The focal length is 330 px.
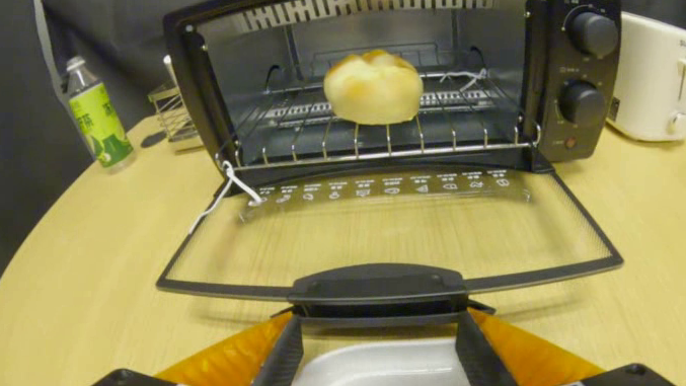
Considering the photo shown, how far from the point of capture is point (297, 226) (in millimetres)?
264

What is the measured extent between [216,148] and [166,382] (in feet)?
0.737

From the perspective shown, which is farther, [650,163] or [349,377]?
[650,163]

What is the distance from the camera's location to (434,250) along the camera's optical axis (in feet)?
0.716

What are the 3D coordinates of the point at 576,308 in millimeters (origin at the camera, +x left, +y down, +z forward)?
(-139, 81, 152)

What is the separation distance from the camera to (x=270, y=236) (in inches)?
10.19

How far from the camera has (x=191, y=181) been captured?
0.359m

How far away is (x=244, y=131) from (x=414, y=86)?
155 mm

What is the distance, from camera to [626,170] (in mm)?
241

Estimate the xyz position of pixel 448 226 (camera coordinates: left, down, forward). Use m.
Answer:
(-0.077, 0.028, 0.235)

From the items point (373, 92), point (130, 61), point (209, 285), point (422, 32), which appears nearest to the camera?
point (209, 285)

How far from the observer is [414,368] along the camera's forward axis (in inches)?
5.63

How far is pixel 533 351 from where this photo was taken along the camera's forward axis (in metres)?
0.091

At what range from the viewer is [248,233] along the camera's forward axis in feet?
0.872

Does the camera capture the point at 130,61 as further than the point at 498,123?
Yes

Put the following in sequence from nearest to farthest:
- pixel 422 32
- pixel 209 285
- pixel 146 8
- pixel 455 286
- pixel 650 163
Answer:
1. pixel 455 286
2. pixel 209 285
3. pixel 650 163
4. pixel 422 32
5. pixel 146 8

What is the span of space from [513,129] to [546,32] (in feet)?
0.312

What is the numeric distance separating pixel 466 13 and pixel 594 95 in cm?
21.6

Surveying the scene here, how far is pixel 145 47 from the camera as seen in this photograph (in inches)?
21.19

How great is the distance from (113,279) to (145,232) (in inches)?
2.71

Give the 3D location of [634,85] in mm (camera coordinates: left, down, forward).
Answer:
(-300, -134, 227)

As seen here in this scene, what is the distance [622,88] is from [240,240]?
1.387ft

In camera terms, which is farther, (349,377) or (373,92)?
(373,92)
